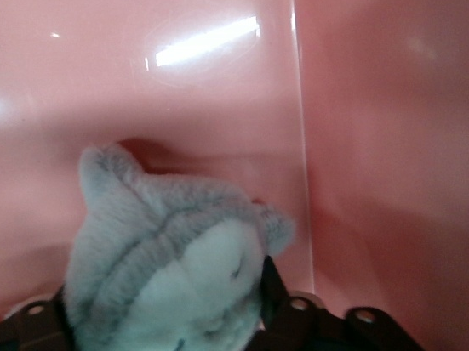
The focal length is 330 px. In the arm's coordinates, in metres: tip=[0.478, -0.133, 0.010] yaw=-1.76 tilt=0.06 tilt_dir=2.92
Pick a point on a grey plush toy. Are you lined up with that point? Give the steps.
Grey plush toy: at (171, 274)
Going straight down, the gripper lands at: (178, 254)
Offset right in the picture ~ 0.002 m
Offset up in the picture ~ 0.027 m, after correcting for the viewing angle (in raw pixels, the point is below the landing spot)
Picture right, in the arm's axes = (cos(yaw), sin(yaw)) = (cos(-1.76), sin(-1.76)) = (-0.188, -0.982)
Picture up, in the arm's axes = (-sin(yaw), cos(yaw)) = (0.982, -0.188)
Move = offset right * picture right + offset up * picture up = 0.002 * (-0.188, -0.982) + 0.027 * (0.982, -0.188) = (0.026, -0.007) m
Goal = tip + move = (0.478, -0.133) + (0.026, -0.007) = (0.504, -0.140) m
Length of the move = sqrt(0.026**2 + (-0.007)**2) = 0.027 m
Lined up (within 0.02 m)? 0.027 >= 0.02, so no
